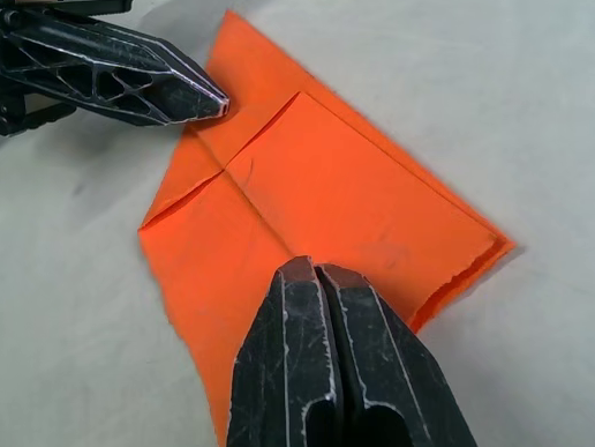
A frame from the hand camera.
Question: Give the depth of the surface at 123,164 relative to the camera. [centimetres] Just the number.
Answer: 16.8

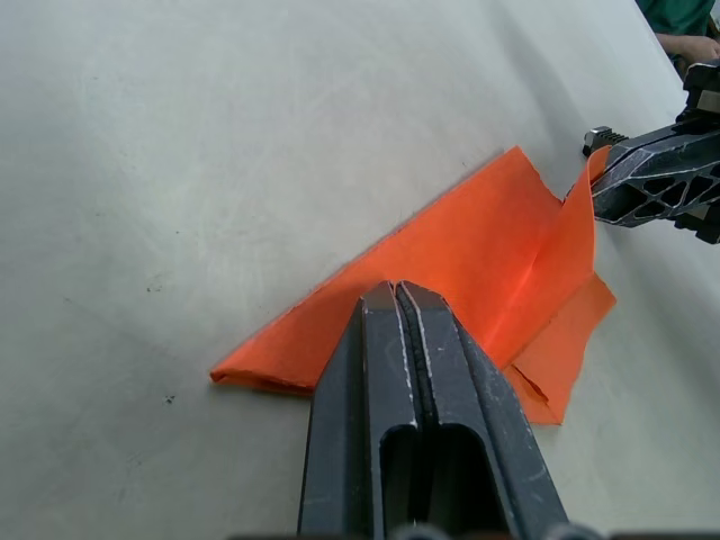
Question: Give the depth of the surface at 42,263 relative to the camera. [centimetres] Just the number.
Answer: 7.3

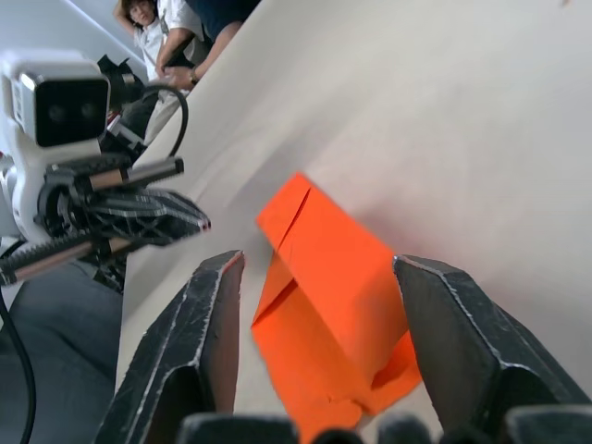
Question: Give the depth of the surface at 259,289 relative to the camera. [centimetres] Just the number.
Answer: 18.0

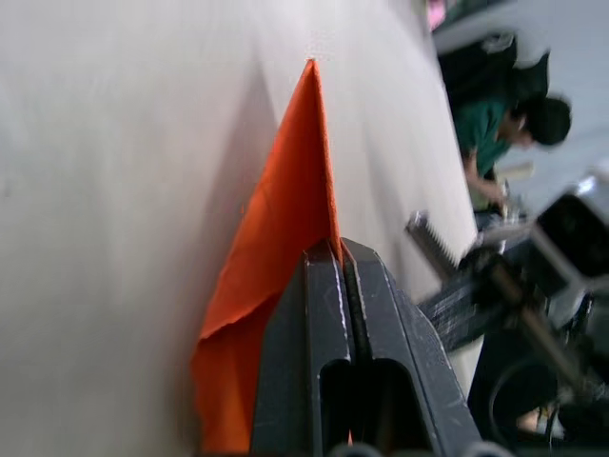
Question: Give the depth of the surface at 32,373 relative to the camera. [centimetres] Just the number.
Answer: 6.2

